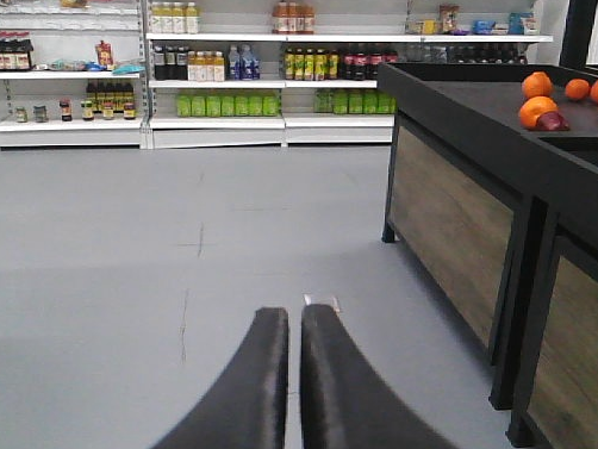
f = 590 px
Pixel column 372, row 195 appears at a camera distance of 3.1 m.
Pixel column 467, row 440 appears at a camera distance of 1.5 m.
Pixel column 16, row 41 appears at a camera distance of 3.7 m.
